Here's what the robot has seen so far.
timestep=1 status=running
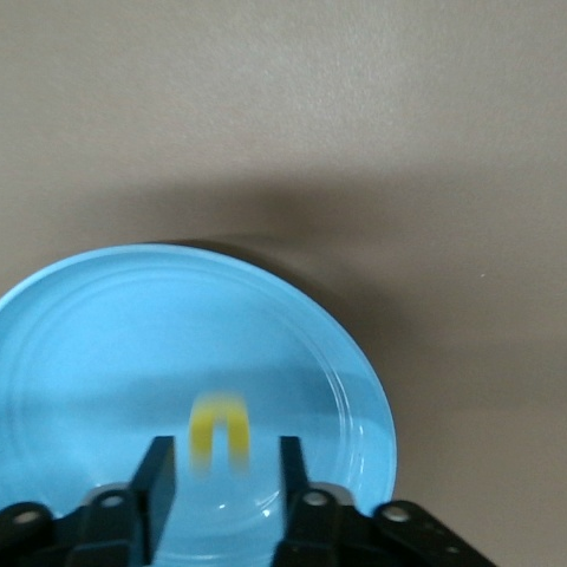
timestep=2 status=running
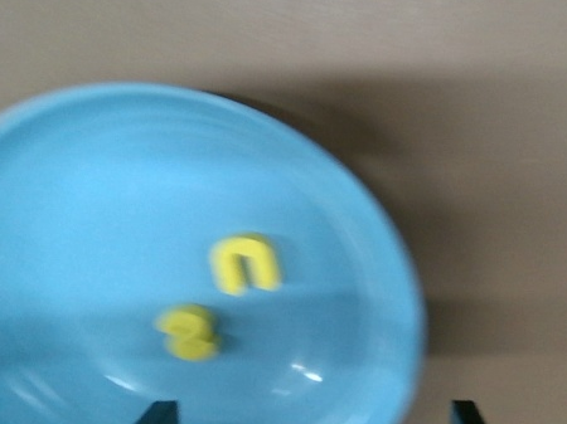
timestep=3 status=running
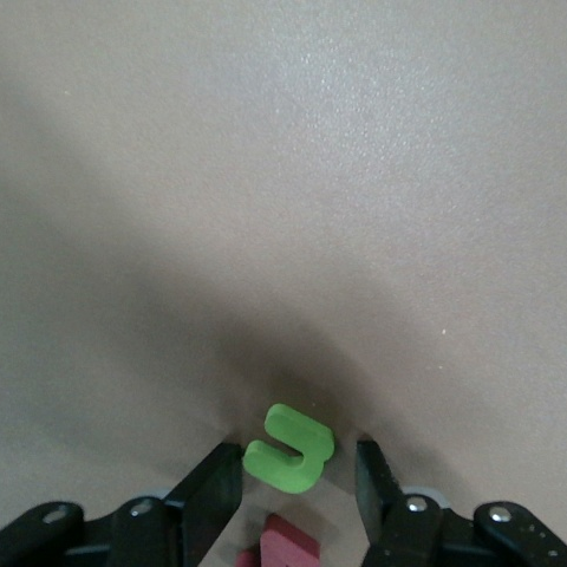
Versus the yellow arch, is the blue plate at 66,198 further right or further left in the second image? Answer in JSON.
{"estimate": "left"}
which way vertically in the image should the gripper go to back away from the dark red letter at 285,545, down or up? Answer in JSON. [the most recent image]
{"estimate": "up"}
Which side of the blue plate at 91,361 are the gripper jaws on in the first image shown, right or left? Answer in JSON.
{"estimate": "right"}
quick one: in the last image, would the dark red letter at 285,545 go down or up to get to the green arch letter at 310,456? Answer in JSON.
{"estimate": "up"}
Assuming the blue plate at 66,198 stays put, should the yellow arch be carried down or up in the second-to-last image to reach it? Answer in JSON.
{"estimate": "up"}
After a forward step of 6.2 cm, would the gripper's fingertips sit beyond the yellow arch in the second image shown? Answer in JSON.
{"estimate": true}
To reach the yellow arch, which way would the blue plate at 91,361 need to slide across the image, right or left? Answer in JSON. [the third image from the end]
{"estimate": "right"}
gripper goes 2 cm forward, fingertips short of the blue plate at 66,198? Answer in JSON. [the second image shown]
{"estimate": true}
